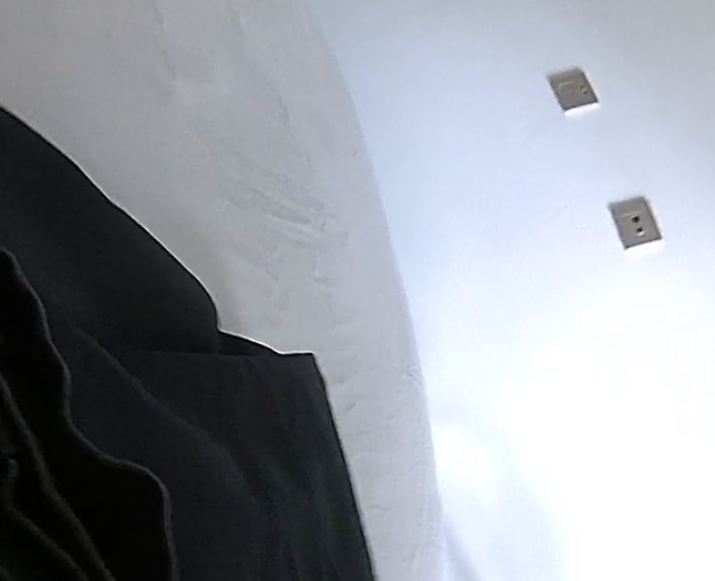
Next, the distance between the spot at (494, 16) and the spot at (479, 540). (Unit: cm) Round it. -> 139 cm.
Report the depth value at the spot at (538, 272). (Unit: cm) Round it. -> 158 cm.
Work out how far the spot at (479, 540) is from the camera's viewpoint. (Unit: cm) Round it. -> 157 cm.
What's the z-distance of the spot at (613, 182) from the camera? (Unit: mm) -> 1600 mm.
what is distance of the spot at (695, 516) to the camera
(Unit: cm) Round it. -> 150 cm.
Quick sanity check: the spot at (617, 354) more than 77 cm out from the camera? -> Yes.
